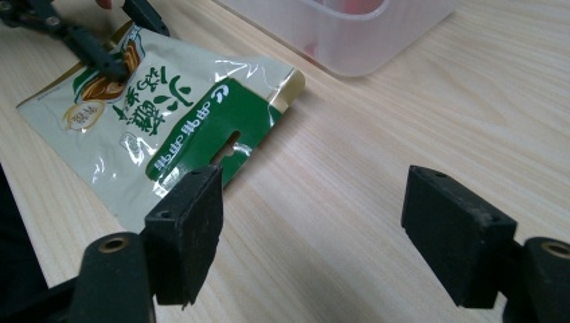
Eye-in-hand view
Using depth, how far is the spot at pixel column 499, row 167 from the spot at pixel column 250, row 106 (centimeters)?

13.8 cm

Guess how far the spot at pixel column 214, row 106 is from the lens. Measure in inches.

6.9 in

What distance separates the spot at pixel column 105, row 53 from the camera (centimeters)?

19.4 cm

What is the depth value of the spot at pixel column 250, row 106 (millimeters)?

176 mm

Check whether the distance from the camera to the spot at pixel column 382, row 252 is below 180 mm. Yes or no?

yes

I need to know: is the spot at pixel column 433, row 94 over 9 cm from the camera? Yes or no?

yes

